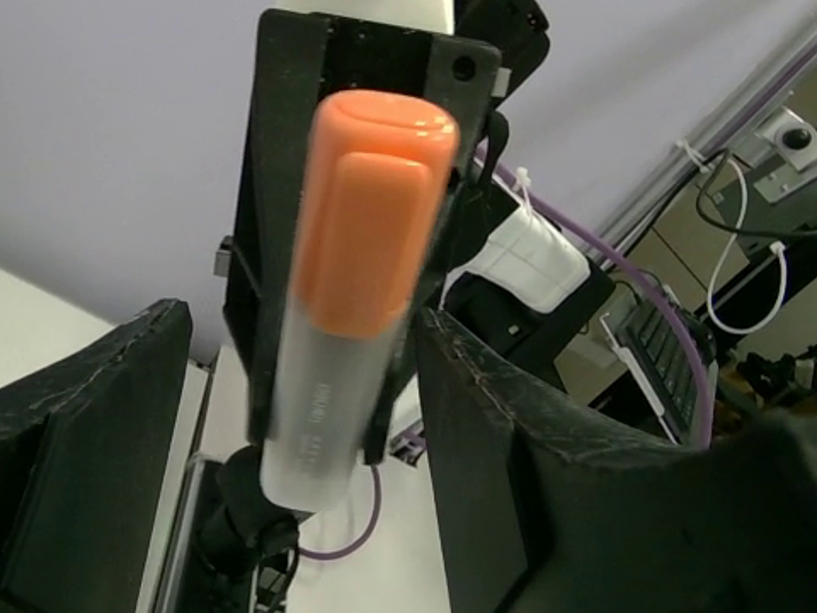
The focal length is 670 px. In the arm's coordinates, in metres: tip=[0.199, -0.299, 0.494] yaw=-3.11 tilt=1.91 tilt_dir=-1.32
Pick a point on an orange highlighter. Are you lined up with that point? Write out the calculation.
Orange highlighter: at (383, 148)
Where the gripper would land if lowered vertically: (260, 372)
Offset right in the picture ≈ -0.012 m (measured parallel to the ground, though from here the point appears right of the landing spot)
Offset up in the picture ≈ -0.024 m (measured parallel to the ground, though from here the point appears above the landing spot)
Picture right, in the arm's axes = (cos(yaw), sin(yaw)) = (cos(-3.11), sin(-3.11)) = (-1.000, -0.032)
Picture up, in the arm's axes = (-sin(yaw), cos(yaw)) = (0.032, -1.000)
Move = offset right × picture right + offset up × picture up = -0.012 × (-1.000, -0.032) + (-0.024) × (0.032, -1.000) = (0.011, 0.024) m
Target = tip + move = (0.199, -0.299) + (0.011, 0.024) = (0.210, -0.275) m
Distance to move = √(0.011² + 0.024²) = 0.026 m
Lined up (within 0.02 m)? 0.026 ≥ 0.02, so no
